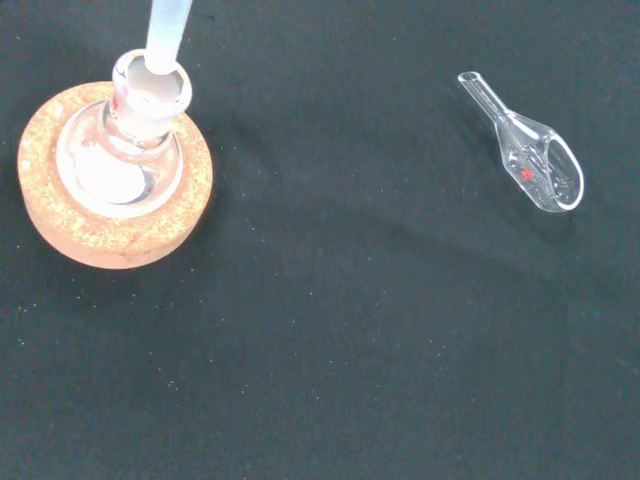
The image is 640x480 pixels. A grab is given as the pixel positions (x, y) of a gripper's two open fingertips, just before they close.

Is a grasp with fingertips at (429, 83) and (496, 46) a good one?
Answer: No

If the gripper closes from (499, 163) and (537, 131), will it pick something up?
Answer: Yes

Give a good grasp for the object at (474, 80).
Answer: [[488, 178], [542, 115]]

